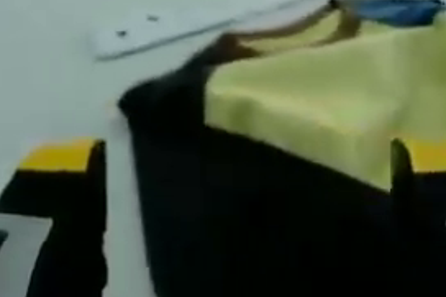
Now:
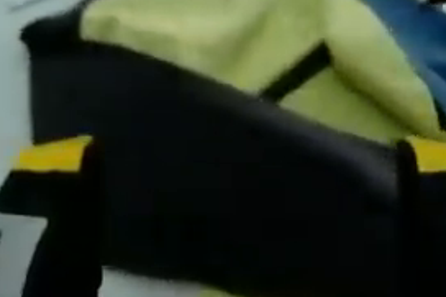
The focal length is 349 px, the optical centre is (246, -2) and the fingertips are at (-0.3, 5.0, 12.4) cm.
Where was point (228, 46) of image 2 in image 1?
[378, 137]
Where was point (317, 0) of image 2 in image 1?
out of view
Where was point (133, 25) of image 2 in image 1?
[274, 111]
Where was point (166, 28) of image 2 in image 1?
[314, 117]
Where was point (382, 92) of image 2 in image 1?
out of view
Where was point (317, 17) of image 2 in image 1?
out of view
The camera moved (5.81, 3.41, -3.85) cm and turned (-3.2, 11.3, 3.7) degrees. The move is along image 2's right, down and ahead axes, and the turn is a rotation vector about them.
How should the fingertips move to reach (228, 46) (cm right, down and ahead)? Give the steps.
Same point in image 1: (378, 137)
Lens distortion: too large to triangulate
Estimated depth ~ 23.3 cm
Right of the camera = (x - centre x) * depth / focal length = (228 - 246) * 23.3 / 349 = -1.2 cm
Down from the camera = (y - centre y) * depth / focal length = (46 - (-2)) * 23.3 / 349 = 3.2 cm
Offset = (right, down, depth) - fingertips = (-1.2, 3.2, 23.3) - (-0.3, 5.0, 12.4) = (-0.9, -1.8, 10.9) cm
Between the fingers? no
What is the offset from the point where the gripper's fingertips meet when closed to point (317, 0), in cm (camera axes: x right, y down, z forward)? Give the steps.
Same point in image 1: out of view, so can't triangulate
Estimated depth ~ 28.5 cm
Right of the camera = (x - centre x) * depth / focal length = (317 - 246) * 28.5 / 349 = 5.8 cm
Down from the camera = (y - centre y) * depth / focal length = (0 - (-2)) * 28.5 / 349 = 0.2 cm
Offset = (right, down, depth) - fingertips = (5.8, 0.2, 28.5) - (-0.3, 5.0, 12.4) = (6.1, -4.8, 16.1) cm
Between the fingers? no
